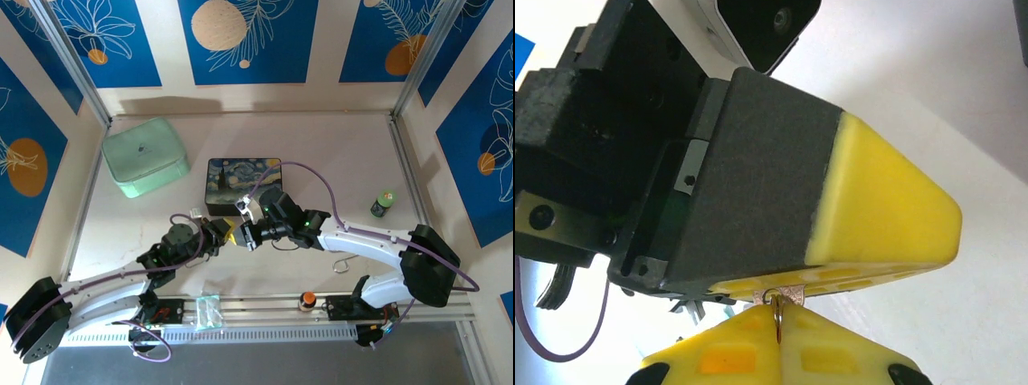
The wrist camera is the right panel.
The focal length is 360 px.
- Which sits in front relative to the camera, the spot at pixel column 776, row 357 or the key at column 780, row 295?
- Pretty sure it's the spot at pixel column 776, row 357.
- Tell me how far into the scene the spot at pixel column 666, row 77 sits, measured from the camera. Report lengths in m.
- Roughly 0.096 metres from the viewpoint.
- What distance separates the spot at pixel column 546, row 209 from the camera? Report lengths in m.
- Around 0.084 metres.
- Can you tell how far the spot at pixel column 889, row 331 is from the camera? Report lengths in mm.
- Roughly 215 millimetres from the viewpoint.
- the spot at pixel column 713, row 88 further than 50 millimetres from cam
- yes
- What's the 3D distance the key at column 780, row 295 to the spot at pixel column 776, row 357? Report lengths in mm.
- Somewhere around 29 millimetres.
